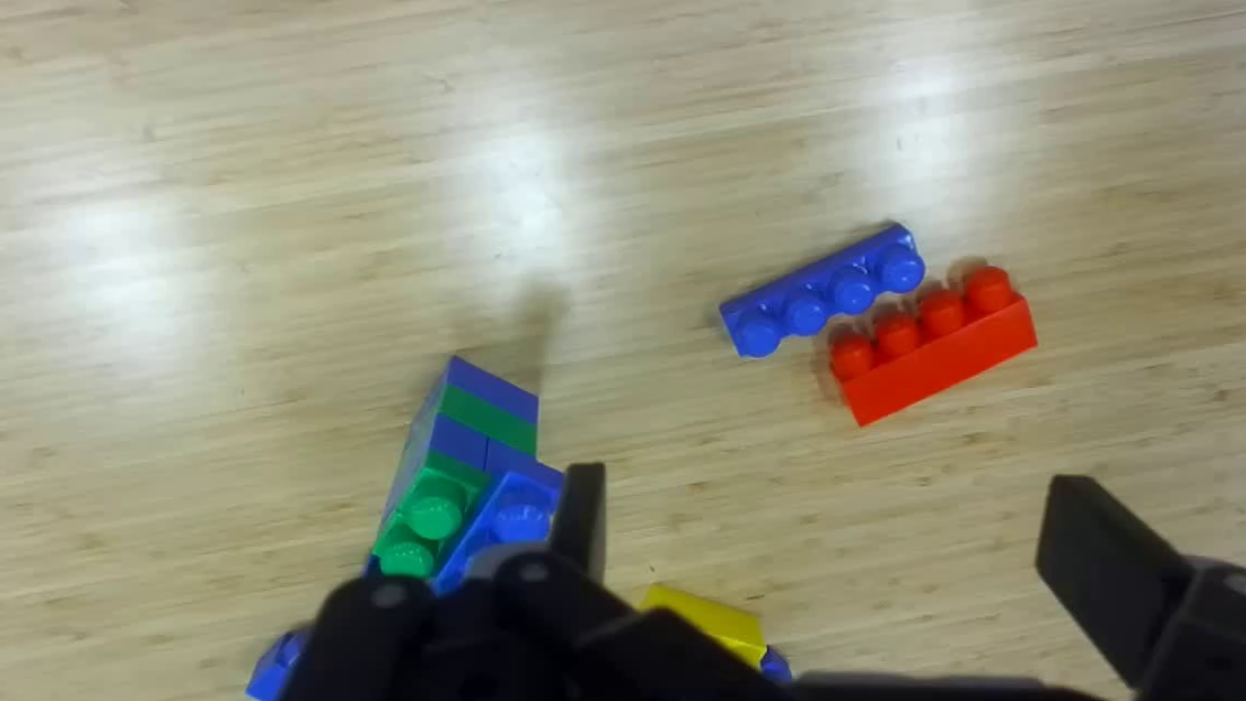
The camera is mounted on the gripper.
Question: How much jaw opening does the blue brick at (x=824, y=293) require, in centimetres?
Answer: about 3.8 cm

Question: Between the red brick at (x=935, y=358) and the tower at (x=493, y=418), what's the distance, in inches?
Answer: about 11.1 in

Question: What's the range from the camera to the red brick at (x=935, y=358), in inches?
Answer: about 20.7 in

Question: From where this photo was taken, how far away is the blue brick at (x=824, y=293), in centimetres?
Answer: about 49.9 cm

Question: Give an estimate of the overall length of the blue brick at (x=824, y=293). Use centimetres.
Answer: about 12.4 cm

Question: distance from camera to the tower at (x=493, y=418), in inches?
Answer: about 18.8 in

